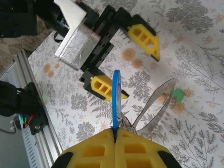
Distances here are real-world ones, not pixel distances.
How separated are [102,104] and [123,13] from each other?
0.254m

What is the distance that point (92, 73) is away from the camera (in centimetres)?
20.5

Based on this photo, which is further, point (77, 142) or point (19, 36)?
point (77, 142)

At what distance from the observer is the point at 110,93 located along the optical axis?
212 mm

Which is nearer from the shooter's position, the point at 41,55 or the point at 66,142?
the point at 66,142

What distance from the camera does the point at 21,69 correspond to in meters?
0.597

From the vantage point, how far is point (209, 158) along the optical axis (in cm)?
24.9

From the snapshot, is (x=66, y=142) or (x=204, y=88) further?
(x=66, y=142)

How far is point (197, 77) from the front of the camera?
0.974 ft

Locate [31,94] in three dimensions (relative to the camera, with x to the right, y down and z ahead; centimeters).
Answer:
(-29.7, 3.9, 49.3)

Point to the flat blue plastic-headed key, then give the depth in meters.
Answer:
(116, 91), 0.090 meters

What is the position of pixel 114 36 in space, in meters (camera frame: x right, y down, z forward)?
(0.004, -0.148, 0.430)

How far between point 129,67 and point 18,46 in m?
0.558

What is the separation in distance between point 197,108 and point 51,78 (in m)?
0.458

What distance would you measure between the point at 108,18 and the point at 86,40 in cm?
7.7

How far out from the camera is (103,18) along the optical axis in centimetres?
18.2

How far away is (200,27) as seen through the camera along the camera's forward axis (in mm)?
326

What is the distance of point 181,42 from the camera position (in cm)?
33.4
